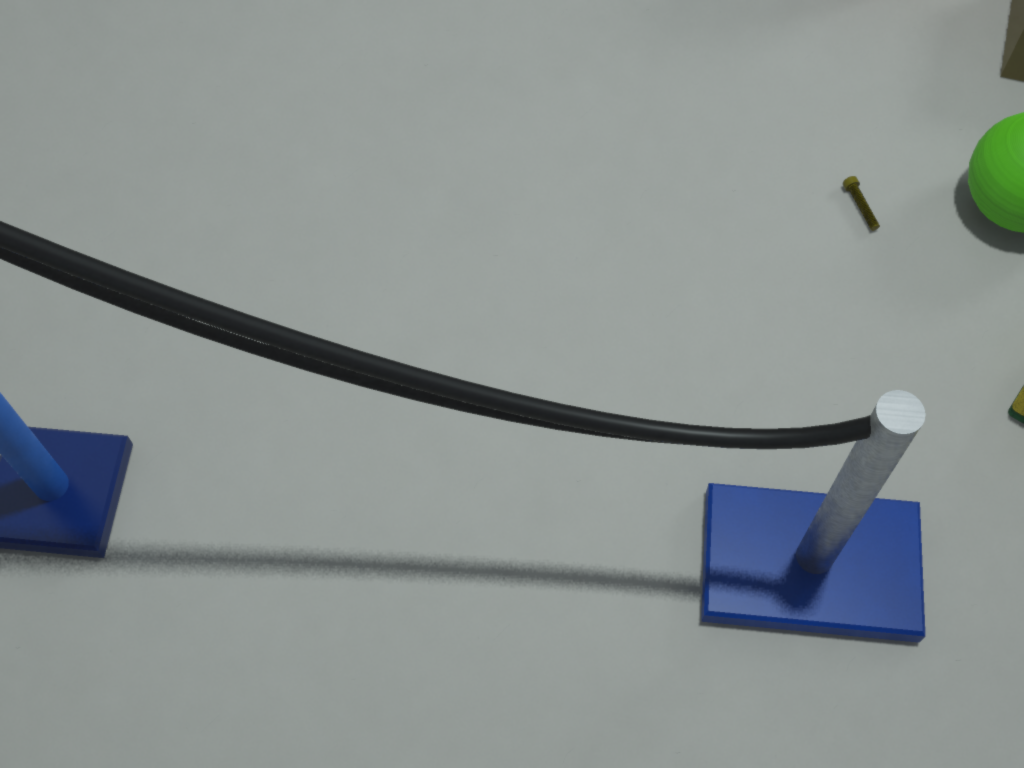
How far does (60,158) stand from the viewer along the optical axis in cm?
80.5

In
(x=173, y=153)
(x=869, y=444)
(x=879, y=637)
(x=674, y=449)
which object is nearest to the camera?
(x=869, y=444)

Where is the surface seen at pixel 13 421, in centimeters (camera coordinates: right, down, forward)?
(-23.5, 1.8, 61.6)

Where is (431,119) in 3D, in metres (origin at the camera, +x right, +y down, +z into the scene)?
(-0.050, -0.165, 0.817)

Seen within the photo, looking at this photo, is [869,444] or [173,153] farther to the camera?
[173,153]

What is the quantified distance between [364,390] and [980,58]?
1.471 ft

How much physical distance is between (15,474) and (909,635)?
470 millimetres

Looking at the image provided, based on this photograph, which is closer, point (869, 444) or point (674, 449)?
point (869, 444)

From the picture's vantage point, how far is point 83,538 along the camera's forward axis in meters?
0.68

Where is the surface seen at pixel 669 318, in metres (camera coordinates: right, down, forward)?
(0.090, -0.038, 0.751)

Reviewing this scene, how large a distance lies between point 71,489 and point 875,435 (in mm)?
414

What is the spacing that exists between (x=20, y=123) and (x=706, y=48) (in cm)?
43.6

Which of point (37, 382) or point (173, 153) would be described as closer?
point (37, 382)

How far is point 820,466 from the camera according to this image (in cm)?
70.9

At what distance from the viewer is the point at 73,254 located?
476mm

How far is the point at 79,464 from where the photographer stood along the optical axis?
0.70 m

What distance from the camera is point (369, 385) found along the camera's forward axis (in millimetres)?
540

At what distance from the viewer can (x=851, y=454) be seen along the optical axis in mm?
557

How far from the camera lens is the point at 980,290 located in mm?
758

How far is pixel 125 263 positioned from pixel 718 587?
1.279ft

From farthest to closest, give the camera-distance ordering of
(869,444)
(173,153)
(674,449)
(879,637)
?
(173,153) → (674,449) → (879,637) → (869,444)

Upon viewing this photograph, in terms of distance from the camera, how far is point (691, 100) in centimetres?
82.2

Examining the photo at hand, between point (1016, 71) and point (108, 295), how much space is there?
0.59 meters
